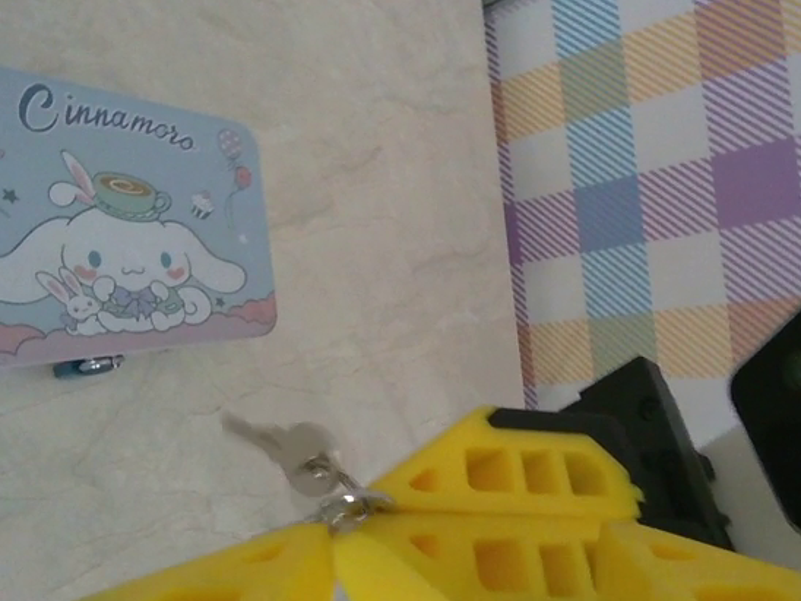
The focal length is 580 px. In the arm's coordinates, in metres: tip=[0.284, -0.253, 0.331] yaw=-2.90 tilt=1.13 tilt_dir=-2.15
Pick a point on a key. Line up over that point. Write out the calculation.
Key: pixel (285, 443)
Going straight down, the gripper lands at: (395, 546)
Offset right in the image ≈ 0.220 m (as if seen from straight overhead; perspective puts the point's pixel left of the landing spot)
Offset up in the image ≈ 0.028 m
Image right, in the arm's axes = (cos(yaw), sin(yaw)) = (cos(-2.90), sin(-2.90)) = (-0.971, -0.239)
Image up, in the arm's axes = (-sin(yaw), cos(yaw)) = (0.239, -0.971)
Move = offset right × image right + offset up × image up = 0.220 × (-0.971, -0.239) + 0.028 × (0.239, -0.971) = (-0.207, -0.080) m
Goal = tip + move = (0.284, -0.253) + (-0.207, -0.080) = (0.077, -0.333) m
Distance to move = √((-0.207)² + (-0.080)²) = 0.222 m
Lined up to begin with (within 0.02 m)? 0.222 ≥ 0.02, so no
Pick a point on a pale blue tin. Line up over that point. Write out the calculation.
Pale blue tin: pixel (132, 217)
Going straight down, the gripper lands at: (395, 546)
Offset right in the image ≈ 0.051 m (as if seen from straight overhead; perspective puts the point's pixel left of the landing spot)
Offset up in the image ≈ 0.135 m
Image right, in the arm's axes = (cos(yaw), sin(yaw)) = (cos(-2.90), sin(-2.90)) = (-0.971, -0.239)
Image up, in the arm's axes = (-sin(yaw), cos(yaw)) = (0.239, -0.971)
Move = offset right × image right + offset up × image up = 0.051 × (-0.971, -0.239) + 0.135 × (0.239, -0.971) = (-0.017, -0.143) m
Goal = tip + move = (0.284, -0.253) + (-0.017, -0.143) = (0.267, -0.396) m
Distance to move = √((-0.017)² + (-0.143)²) = 0.144 m
Lined up to begin with (within 0.02 m)? 0.144 ≥ 0.02, so no
